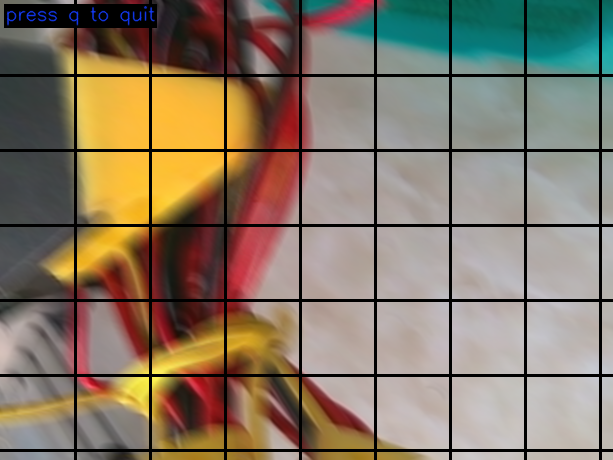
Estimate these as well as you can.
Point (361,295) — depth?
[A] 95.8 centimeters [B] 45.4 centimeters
B
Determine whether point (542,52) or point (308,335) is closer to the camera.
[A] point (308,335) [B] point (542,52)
B
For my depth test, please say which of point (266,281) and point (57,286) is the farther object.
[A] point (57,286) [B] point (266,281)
B
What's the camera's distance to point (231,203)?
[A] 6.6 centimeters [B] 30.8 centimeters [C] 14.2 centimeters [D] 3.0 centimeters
C
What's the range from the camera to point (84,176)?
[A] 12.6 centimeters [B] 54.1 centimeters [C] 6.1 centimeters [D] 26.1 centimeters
A
